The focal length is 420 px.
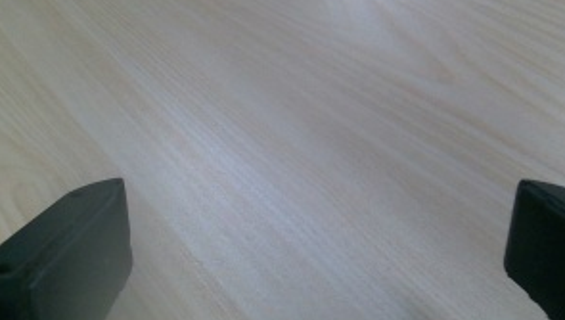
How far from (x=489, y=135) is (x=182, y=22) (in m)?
0.16

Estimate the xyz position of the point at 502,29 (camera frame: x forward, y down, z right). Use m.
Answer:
(0.200, -0.062, 0.105)

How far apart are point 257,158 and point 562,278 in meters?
0.11

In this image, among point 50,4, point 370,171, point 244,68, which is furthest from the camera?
point 50,4

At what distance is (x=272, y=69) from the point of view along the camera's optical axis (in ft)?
0.64

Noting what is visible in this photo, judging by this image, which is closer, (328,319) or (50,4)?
(328,319)

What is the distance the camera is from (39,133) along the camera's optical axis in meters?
0.18

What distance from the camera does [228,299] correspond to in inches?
5.48

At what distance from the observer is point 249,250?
14.8 cm

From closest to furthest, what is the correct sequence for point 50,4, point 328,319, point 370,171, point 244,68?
1. point 328,319
2. point 370,171
3. point 244,68
4. point 50,4

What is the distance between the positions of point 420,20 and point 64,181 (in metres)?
0.18

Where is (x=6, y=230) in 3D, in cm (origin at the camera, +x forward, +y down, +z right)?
(15.8, 2.8, -10.7)

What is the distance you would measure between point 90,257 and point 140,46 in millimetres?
158

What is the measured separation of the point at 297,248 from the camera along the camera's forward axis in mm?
148

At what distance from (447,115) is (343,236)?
0.07 metres

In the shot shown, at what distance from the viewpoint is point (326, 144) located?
0.559 ft

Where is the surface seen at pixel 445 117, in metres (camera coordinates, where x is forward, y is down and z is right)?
(0.174, -0.017, 0.068)

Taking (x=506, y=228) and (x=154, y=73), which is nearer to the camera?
(x=506, y=228)

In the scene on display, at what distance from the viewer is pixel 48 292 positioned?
0.204 ft

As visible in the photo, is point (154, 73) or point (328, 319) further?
point (154, 73)

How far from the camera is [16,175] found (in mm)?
172

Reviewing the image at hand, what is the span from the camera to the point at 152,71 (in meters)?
0.20

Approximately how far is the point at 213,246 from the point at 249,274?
17mm
